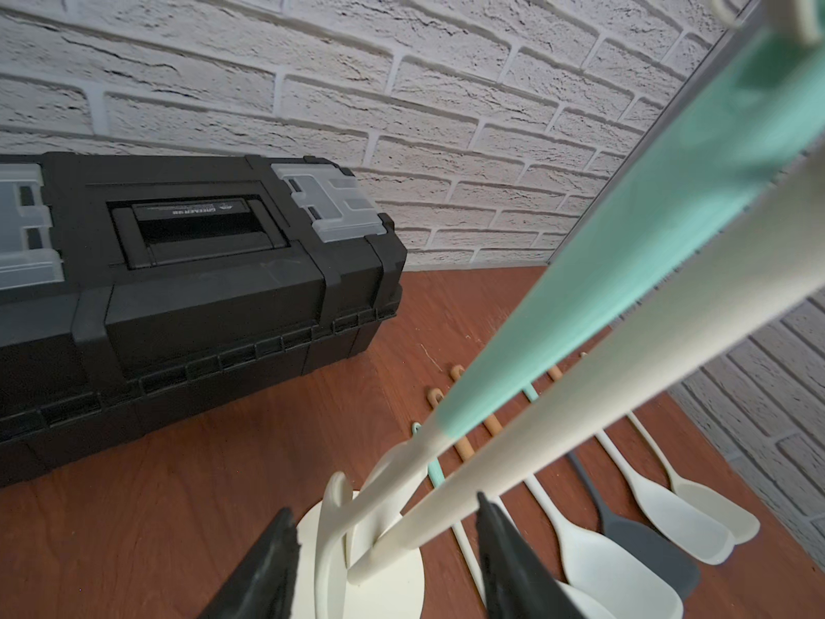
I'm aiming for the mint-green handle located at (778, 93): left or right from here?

Right

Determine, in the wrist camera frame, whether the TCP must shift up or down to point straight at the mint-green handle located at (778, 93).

Up

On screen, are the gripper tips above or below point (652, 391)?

Below

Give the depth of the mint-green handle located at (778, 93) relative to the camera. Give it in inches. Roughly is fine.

~2 inches

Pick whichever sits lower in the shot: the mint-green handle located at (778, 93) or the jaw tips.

The jaw tips

